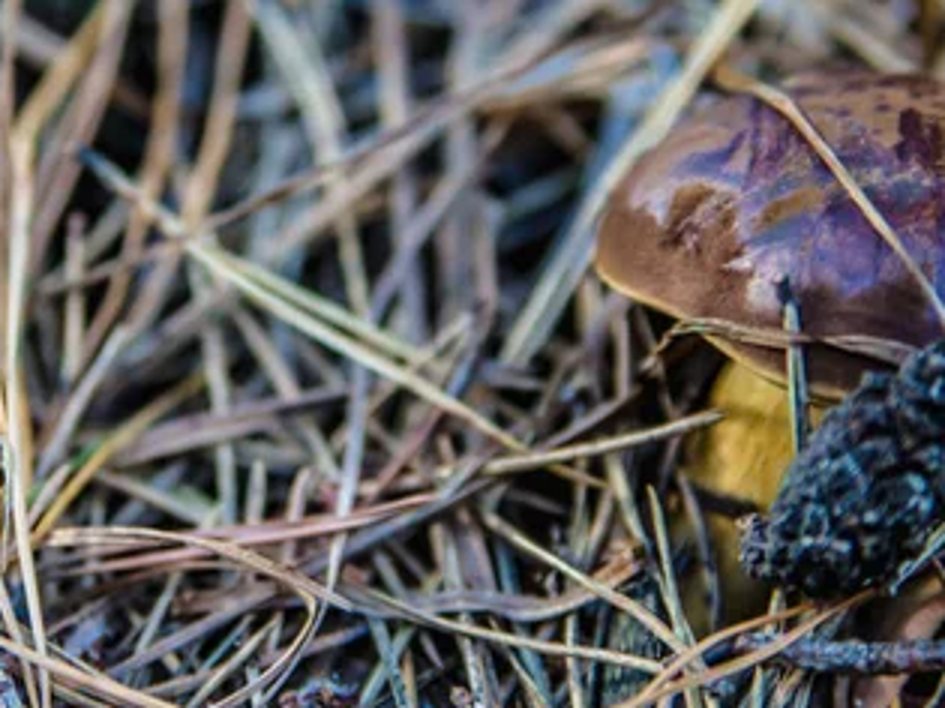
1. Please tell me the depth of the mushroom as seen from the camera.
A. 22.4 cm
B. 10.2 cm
A. 22.4 cm
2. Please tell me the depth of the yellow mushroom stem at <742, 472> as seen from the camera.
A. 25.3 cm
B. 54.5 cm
A. 25.3 cm
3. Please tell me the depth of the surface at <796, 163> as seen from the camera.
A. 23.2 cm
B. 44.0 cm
A. 23.2 cm
